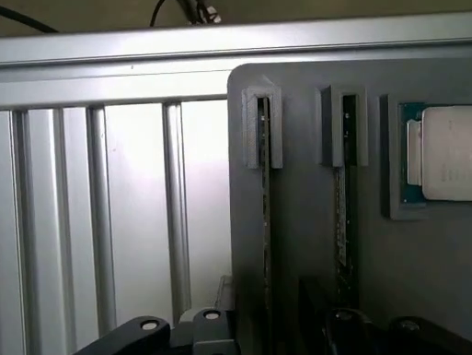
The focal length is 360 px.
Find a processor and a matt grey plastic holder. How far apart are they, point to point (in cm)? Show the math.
Processor: at (465, 153), depth ≈ 16.0 cm
Matt grey plastic holder: at (316, 230), depth ≈ 17.5 cm
Gap in the image plane ≈ 7.4 cm
Depth gap = 17.5 - 16.0 = 1.5 cm
Straight-line distance = √(gap in the image plane² + depth gap²) = √(7.4² + 1.5²) = 7.6 cm
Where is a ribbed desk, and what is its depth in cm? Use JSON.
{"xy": [66, 202], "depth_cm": 18.9}
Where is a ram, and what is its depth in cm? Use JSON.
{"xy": [266, 202], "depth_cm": 15.5}
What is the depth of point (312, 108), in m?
0.172
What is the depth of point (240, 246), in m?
0.176
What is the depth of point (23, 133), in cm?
19.0
